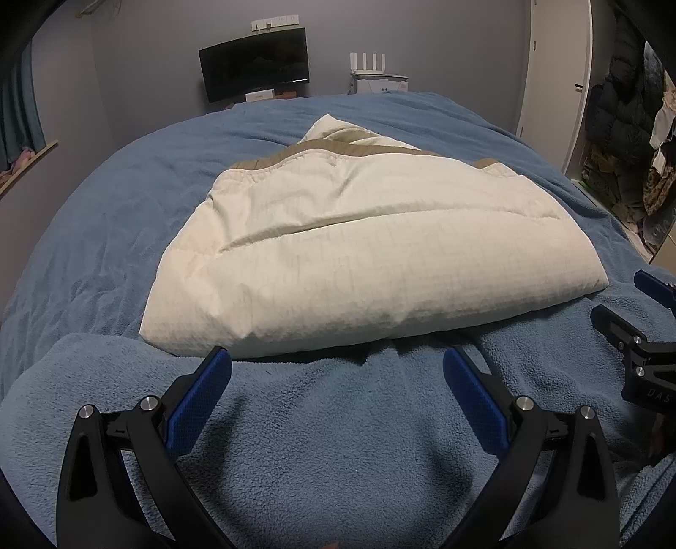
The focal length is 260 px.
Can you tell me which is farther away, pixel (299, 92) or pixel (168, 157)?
pixel (299, 92)
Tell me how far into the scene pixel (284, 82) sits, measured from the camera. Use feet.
approximately 4.3 feet
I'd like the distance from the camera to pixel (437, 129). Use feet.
approximately 1.6 feet
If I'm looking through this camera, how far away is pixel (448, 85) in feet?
approximately 4.8 feet
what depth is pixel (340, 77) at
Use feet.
approximately 4.6 feet
